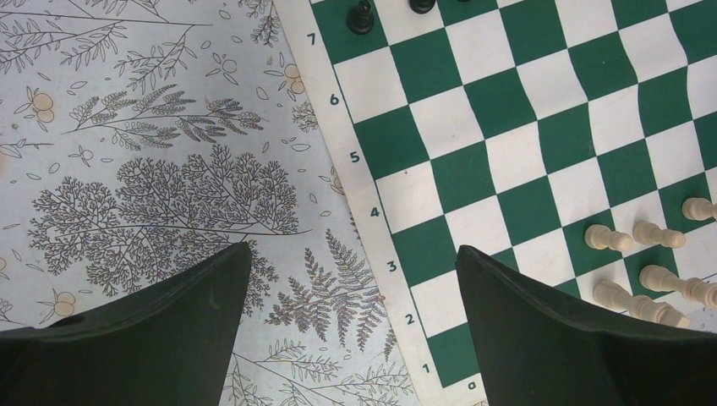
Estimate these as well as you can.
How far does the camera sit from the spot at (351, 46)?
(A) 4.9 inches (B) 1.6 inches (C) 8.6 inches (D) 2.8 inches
(C)
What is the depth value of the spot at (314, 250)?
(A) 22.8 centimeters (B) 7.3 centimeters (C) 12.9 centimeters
(A)
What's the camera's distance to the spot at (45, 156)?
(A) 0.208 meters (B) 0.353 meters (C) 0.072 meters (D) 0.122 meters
(A)
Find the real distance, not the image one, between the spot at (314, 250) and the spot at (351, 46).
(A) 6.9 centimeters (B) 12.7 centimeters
(B)
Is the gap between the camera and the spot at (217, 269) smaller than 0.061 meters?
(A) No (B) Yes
(A)
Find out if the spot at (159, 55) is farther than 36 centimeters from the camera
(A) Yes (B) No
(B)
